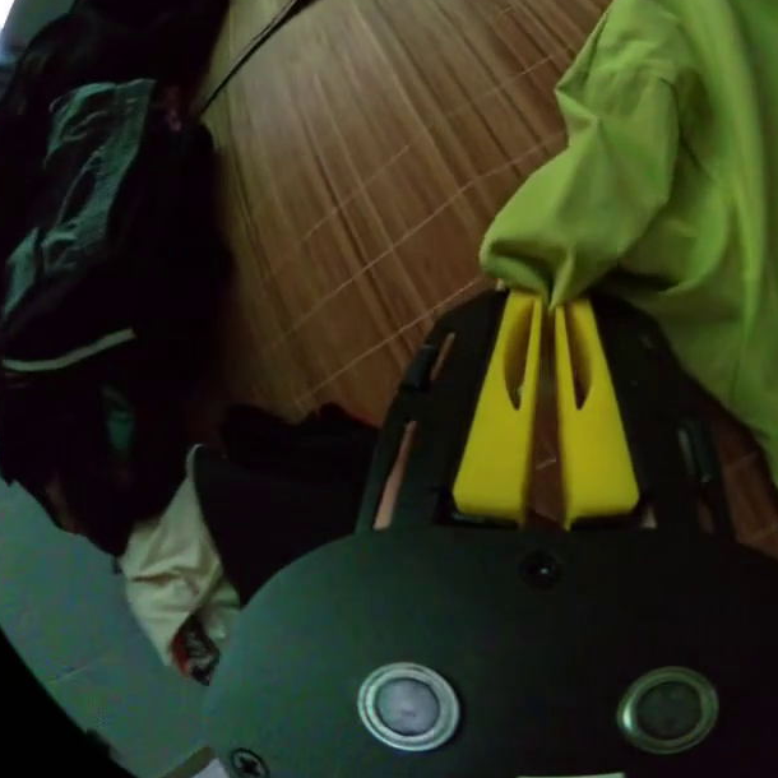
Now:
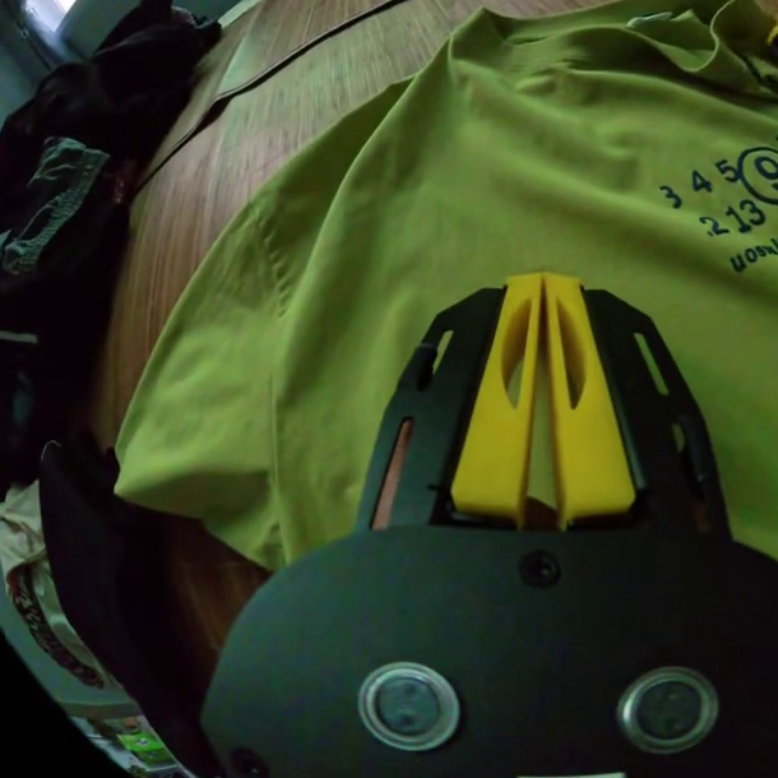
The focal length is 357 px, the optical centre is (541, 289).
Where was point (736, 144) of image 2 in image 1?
out of view
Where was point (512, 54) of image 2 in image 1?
out of view
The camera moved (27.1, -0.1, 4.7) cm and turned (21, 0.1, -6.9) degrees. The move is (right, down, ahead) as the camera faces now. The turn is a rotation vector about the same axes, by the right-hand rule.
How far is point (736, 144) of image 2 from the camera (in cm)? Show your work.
Match in image 1: out of view, so can't triangulate
Depth ≈ 22.5 cm
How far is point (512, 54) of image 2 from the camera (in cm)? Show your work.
Match in image 1: out of view, so can't triangulate
Depth ≈ 30.1 cm
